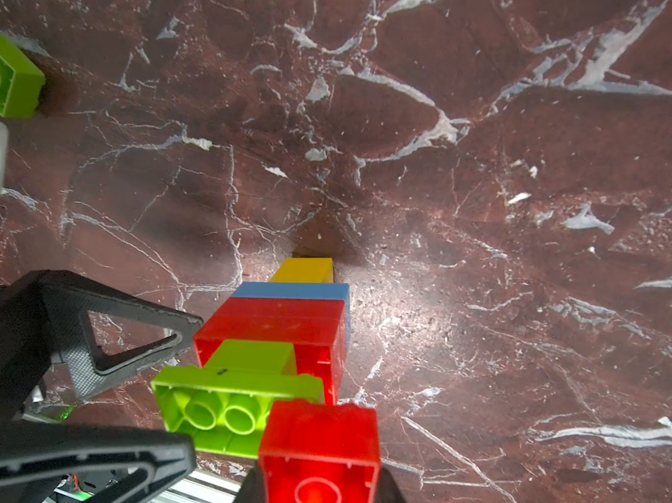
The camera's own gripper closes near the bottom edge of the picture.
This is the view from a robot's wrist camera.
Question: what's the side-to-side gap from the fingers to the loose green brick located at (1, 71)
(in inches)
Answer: My estimate is 7.7 in to the left.

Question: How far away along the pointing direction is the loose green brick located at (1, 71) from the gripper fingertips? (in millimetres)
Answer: 174 mm ahead.

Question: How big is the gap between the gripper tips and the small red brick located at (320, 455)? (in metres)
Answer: Around 0.014 m, I'd say.

